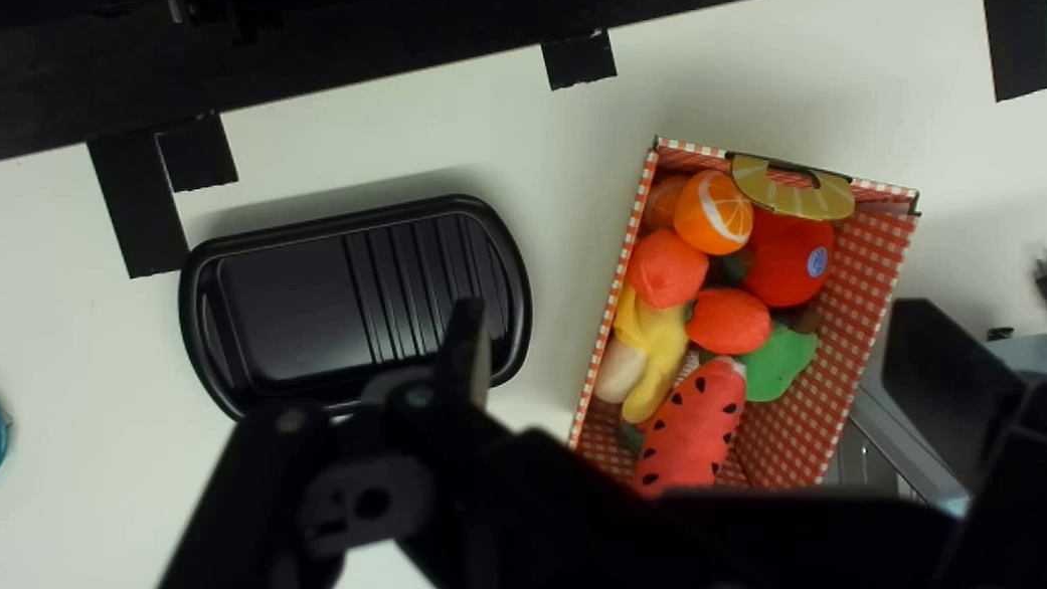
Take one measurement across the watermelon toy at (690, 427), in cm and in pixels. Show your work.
Physical size ≈ 5.3 cm
Opposite edges: (655, 415), (730, 441)
Size in pixels = √((730 − 655)² + (441 − 415)²) = 79 px
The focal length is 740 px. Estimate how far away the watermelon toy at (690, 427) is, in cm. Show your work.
Depth = focal length × physical size ÷ size in pixels = 740 × 5.3 ÷ 79 = 49.6 cm
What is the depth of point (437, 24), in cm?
123.6
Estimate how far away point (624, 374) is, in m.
0.53
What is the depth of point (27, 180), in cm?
55.0
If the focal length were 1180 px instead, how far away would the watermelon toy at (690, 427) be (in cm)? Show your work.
Depth = focal length × physical size ÷ size in pixels = 1180 × 5.3 ÷ 79 = 79.2 cm
